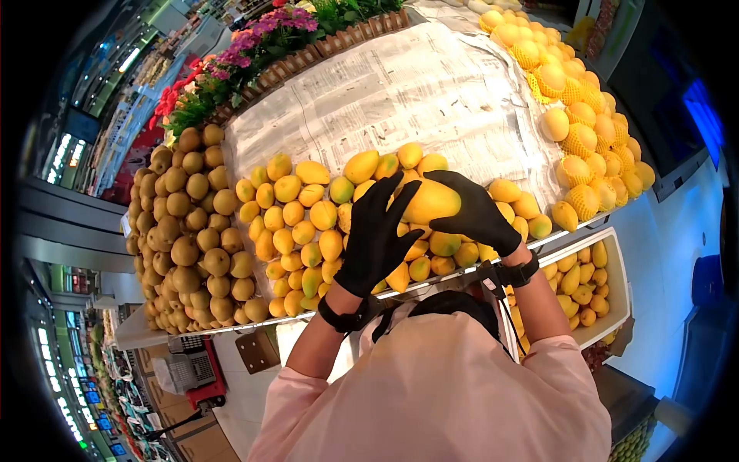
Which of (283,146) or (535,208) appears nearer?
(535,208)

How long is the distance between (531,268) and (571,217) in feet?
1.041

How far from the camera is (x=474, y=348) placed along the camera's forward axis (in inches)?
12.49

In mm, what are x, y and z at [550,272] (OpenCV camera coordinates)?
(584, 104, 655)

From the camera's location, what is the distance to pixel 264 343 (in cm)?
178.8

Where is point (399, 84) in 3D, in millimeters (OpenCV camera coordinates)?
(54, -435, 554)

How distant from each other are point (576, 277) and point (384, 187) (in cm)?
76.3

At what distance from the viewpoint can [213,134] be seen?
60.2 centimetres

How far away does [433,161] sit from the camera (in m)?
0.536

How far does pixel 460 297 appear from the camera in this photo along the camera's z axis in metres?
0.535

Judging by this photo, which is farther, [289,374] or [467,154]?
[467,154]

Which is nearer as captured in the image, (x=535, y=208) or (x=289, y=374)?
(x=289, y=374)

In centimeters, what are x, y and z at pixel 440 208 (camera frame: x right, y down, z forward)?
(8.9, -4.9, 33.5)

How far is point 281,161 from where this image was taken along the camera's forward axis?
571mm

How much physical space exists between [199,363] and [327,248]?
265.7 centimetres

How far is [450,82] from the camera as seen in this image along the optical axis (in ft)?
1.750

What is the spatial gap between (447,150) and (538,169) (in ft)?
0.939

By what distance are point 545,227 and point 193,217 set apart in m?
1.007

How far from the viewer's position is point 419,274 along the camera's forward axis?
55.5 centimetres

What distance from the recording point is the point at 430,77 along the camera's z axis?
0.531 metres

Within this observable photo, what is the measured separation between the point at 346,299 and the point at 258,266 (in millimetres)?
507
